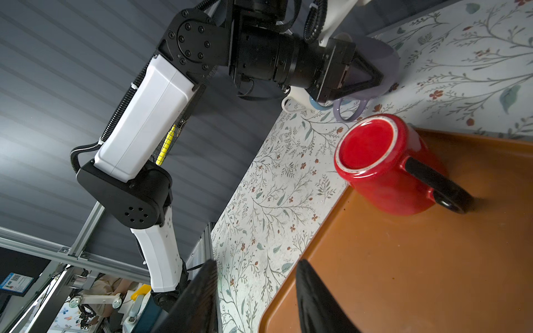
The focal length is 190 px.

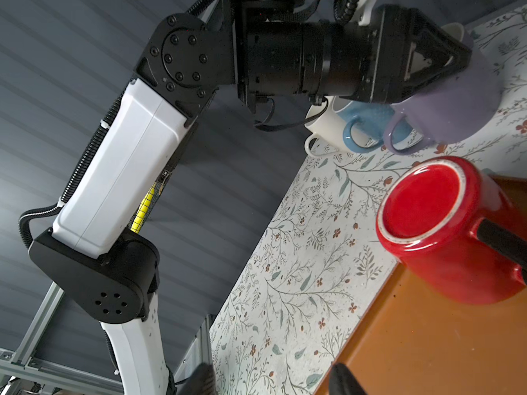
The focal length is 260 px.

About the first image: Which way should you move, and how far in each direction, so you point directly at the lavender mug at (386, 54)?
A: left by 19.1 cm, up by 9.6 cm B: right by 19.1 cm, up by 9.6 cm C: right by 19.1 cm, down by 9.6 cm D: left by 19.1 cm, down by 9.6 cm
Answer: B
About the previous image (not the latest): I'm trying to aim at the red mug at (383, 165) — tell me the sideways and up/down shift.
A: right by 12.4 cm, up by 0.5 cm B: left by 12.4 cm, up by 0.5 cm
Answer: A
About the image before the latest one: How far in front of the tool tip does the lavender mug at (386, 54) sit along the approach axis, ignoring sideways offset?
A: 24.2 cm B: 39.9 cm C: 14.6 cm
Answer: A
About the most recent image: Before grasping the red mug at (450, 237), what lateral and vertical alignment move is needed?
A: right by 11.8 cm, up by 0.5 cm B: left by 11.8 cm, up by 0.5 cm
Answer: A
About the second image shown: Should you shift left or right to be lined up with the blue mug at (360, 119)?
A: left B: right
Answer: B
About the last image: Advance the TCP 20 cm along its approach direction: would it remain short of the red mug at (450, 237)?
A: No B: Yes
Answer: A
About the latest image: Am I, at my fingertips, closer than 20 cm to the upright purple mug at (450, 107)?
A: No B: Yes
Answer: A
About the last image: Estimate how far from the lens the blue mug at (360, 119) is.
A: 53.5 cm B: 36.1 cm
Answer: B
